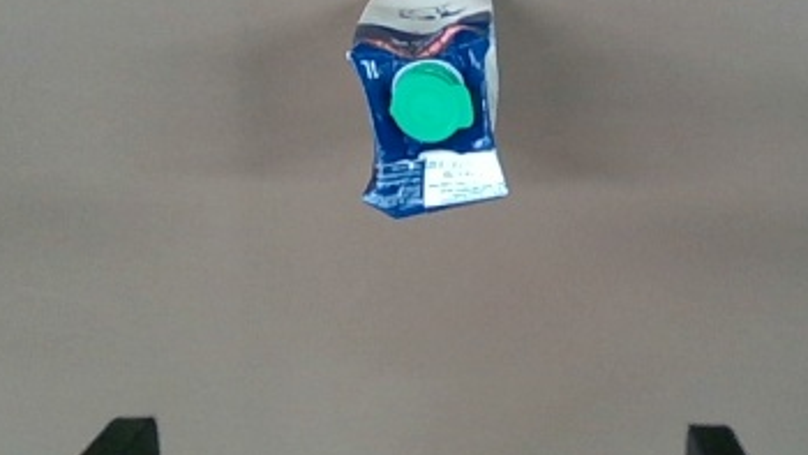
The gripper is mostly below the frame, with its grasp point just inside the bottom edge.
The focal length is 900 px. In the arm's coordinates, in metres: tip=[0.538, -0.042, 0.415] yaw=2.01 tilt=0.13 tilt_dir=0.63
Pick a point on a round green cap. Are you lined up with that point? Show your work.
Round green cap: at (430, 107)
Spot straight below the gripper: (446, 135)
Error right in the picture ≈ -0.007 m
Error up in the picture ≈ 0.012 m
Picture right, in the arm's axes = (cos(yaw), sin(yaw)) = (cos(2.01), sin(2.01)) = (-0.425, 0.905)
Picture up, in the arm's axes = (-sin(yaw), cos(yaw)) = (-0.905, -0.425)
Move = error right × picture right + error up × picture up = -0.007 × (-0.425, 0.905) + 0.012 × (-0.905, -0.425) = (-0.008, -0.011) m
New position = tip + move = (0.538, -0.042) + (-0.008, -0.011) = (0.530, -0.053) m
Distance to move = √((-0.008)² + (-0.011)²) = 0.014 m
Lined up (within 0.02 m)? 0.014 < 0.02, so yes
